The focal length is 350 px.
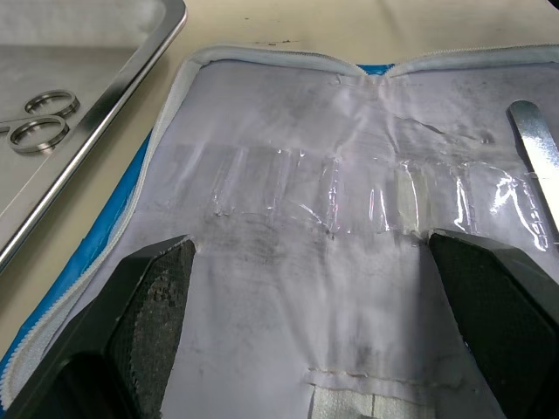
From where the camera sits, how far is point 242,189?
0.12 metres

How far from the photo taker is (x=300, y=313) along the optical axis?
9.2cm

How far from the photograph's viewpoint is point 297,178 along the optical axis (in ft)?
0.39

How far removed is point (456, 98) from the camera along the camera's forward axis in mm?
137

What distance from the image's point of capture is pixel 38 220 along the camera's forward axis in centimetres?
11.6

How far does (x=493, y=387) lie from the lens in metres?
0.07

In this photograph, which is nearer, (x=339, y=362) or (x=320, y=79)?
(x=339, y=362)

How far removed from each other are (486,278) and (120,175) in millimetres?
128

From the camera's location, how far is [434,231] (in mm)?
101

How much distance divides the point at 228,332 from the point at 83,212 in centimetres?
7.6

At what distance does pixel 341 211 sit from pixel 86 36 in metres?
0.20

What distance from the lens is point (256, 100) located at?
5.77 inches

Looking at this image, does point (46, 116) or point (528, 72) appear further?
point (46, 116)

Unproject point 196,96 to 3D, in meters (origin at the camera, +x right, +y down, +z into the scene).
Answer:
(-0.037, -0.050, 0.153)

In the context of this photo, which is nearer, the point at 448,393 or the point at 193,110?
the point at 448,393

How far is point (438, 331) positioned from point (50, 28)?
0.873ft

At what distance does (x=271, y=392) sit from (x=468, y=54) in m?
0.15

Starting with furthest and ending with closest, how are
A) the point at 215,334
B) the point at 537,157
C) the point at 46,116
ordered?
the point at 46,116, the point at 537,157, the point at 215,334

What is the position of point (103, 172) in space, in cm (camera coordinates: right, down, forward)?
(-7.1, -1.5, 13.8)

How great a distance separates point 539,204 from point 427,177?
0.03m

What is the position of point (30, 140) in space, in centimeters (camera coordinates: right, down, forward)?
(-12.2, -3.4, 16.6)

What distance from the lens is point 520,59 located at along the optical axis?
0.14 metres

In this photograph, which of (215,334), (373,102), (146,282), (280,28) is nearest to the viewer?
(146,282)
